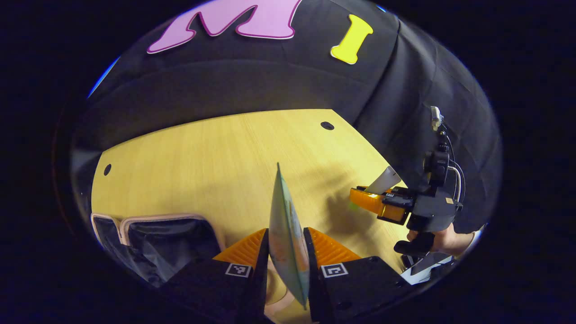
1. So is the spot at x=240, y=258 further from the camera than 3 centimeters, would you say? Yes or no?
yes
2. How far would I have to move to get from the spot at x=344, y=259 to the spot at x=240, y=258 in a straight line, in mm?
71 millimeters
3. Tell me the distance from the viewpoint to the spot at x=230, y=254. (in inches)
3.1 inches
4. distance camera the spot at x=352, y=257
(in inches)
2.8 inches
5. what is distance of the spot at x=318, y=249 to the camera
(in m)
0.090 meters
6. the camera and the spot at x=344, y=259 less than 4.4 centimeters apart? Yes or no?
no
